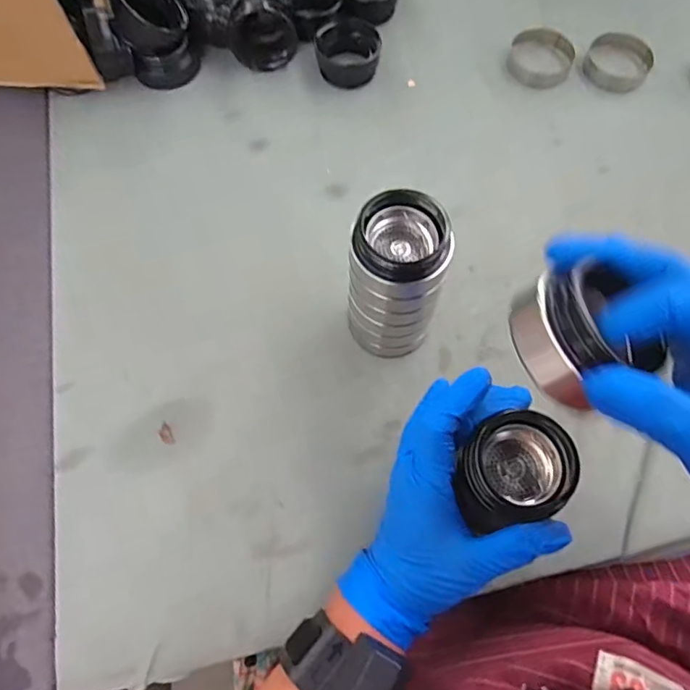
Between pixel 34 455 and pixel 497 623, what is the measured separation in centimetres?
35.6

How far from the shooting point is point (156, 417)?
41.8 cm

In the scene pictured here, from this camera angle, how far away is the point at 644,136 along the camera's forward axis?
1.738 ft

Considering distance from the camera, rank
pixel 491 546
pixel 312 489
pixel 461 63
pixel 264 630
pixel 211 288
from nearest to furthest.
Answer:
pixel 491 546, pixel 264 630, pixel 312 489, pixel 211 288, pixel 461 63

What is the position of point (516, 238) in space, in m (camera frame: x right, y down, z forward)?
(0.153, -0.095, 0.486)

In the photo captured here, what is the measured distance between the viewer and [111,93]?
0.538 m

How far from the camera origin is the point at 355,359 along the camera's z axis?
433 mm

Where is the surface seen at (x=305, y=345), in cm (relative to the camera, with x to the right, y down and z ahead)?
(-3.1, 0.0, 44.4)

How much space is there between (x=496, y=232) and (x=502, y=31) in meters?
0.263

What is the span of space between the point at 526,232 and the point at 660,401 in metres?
0.309

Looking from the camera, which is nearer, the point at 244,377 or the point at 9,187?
the point at 244,377

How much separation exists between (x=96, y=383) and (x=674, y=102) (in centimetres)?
60.7

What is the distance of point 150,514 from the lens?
385 mm

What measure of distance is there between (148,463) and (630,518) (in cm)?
34.4

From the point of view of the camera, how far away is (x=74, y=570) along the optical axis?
1.226 ft

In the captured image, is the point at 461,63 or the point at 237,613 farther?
the point at 461,63

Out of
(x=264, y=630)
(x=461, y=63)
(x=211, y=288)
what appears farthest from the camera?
(x=461, y=63)

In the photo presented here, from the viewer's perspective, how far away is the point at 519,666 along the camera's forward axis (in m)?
0.350

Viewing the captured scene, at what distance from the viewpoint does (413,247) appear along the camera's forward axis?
0.354 metres

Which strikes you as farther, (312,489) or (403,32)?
(403,32)

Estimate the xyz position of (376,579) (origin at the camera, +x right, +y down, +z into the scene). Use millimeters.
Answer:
(18, 137, 326)

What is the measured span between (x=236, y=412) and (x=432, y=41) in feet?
1.443

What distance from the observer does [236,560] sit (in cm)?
37.9
